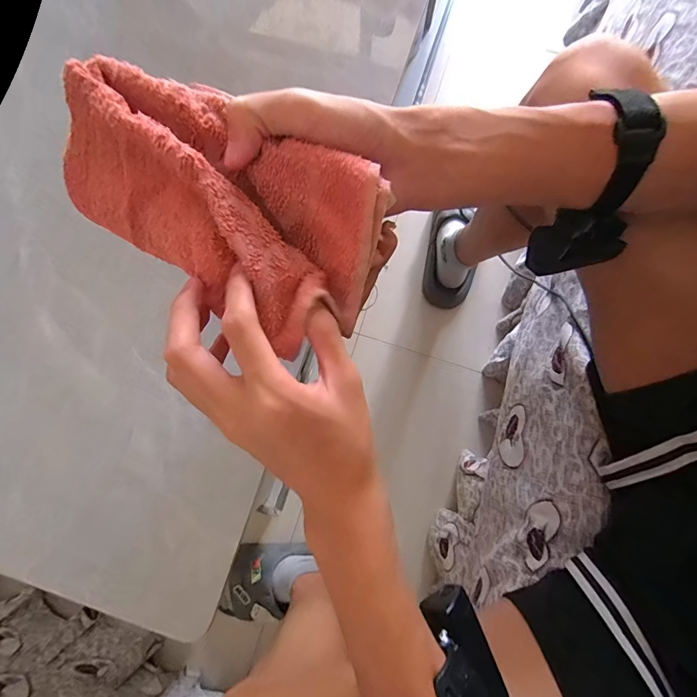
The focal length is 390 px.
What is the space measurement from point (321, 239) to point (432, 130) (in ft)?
0.300

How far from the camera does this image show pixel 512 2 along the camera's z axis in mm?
1311

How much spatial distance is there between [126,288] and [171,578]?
0.791 ft

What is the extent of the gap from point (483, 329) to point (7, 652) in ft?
3.186

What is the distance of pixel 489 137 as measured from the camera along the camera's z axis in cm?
23.4

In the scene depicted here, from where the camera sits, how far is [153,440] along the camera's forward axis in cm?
32.5

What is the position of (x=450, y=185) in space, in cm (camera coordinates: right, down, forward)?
(6.4, -10.2, 24.3)

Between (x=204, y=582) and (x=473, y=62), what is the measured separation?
69.76 inches

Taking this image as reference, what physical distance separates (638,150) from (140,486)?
0.426 meters

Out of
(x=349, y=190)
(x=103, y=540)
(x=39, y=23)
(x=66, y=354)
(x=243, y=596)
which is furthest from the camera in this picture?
(x=243, y=596)

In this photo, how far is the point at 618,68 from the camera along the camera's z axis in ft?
0.967

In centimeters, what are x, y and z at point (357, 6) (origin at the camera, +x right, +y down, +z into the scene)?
(1.3, -48.4, 54.8)

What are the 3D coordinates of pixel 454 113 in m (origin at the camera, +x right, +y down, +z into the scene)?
(0.063, -0.140, 0.231)

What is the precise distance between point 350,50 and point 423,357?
53.9 cm

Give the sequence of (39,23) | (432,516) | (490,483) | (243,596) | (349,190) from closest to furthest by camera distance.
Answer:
(349,190)
(39,23)
(490,483)
(243,596)
(432,516)

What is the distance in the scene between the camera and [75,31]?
381mm

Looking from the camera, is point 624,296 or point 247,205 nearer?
point 247,205

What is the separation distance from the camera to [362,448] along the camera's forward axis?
21.7 centimetres

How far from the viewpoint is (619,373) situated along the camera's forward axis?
15.02 inches

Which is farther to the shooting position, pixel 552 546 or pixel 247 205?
pixel 552 546

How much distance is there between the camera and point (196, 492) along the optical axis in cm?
31.6

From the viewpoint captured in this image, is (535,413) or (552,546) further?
(535,413)

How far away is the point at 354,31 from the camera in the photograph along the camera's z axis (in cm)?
57.4
